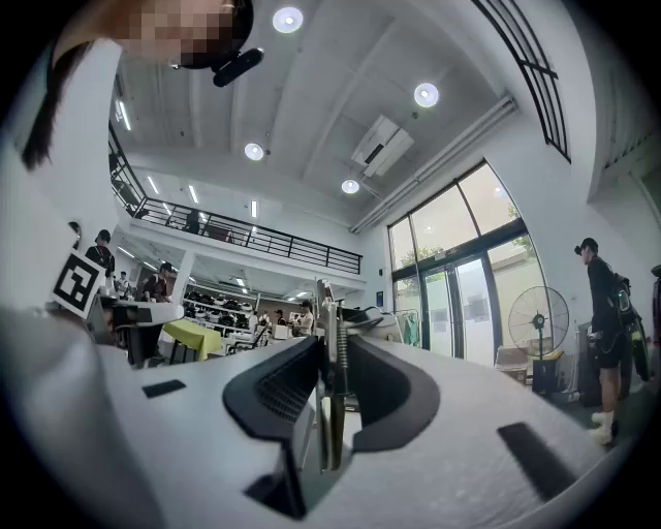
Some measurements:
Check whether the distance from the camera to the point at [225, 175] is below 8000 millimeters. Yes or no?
Yes

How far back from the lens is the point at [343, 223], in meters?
5.919 meters

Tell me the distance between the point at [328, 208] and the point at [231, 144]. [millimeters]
4240 millimeters

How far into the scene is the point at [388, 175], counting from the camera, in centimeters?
464.7 centimeters

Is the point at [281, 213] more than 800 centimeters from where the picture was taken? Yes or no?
No

